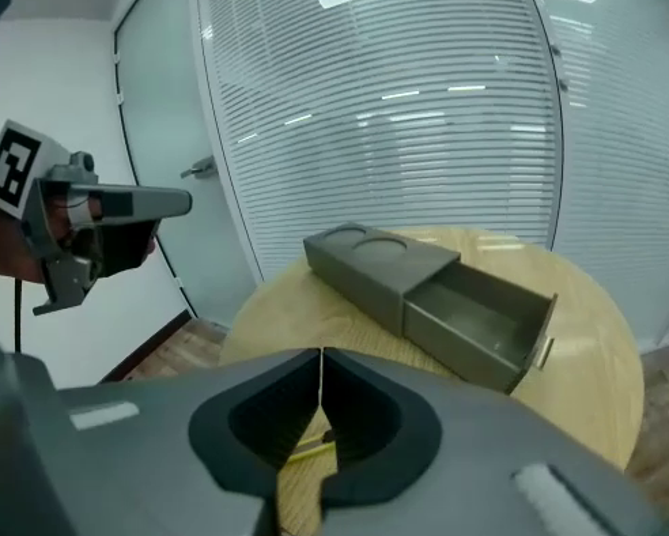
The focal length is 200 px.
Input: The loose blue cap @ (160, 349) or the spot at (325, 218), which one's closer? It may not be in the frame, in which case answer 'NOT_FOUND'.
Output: NOT_FOUND
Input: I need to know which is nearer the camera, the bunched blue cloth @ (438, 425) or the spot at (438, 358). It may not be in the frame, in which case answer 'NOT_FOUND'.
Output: NOT_FOUND
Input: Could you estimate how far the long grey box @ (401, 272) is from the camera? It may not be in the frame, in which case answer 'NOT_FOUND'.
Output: 9.2 inches or so.
